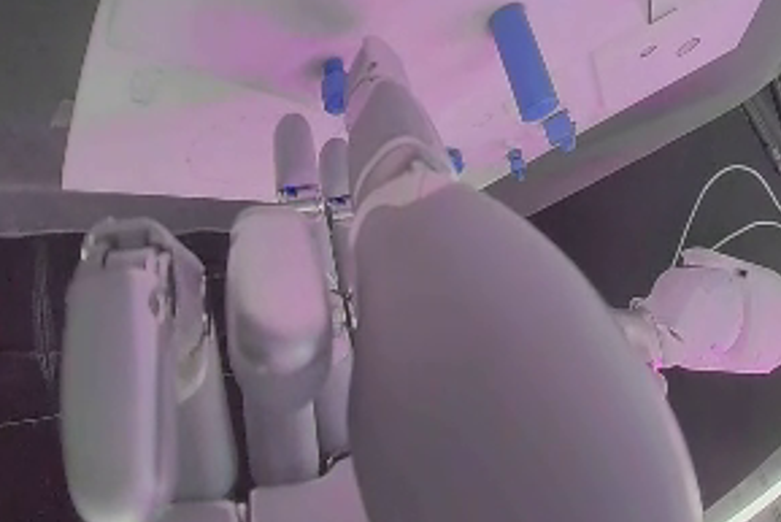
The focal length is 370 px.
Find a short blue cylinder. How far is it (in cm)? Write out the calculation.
Location: (525, 66)
Edges: (503, 6), (543, 118)
Size in pixels = √((543 − 503)² + (118 − 6)²) = 119 px
Real size ≈ 4.3 cm
Depth = focal length × real size / size in pixels = 370 × 4.3 / 119 = 13.4 cm
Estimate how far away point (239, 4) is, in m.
0.103
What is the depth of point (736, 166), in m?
0.604
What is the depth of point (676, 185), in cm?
65.0
